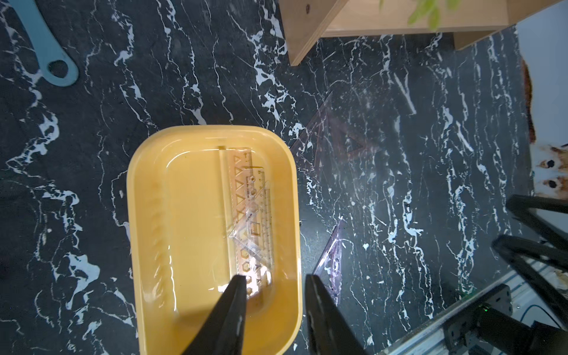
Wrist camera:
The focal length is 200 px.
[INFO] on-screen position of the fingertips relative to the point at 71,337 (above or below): above
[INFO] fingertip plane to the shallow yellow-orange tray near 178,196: 14 cm
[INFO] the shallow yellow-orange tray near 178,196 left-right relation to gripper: left
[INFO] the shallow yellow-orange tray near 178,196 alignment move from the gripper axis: left 12 cm, down 5 cm
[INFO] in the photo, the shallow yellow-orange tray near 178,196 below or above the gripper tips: above
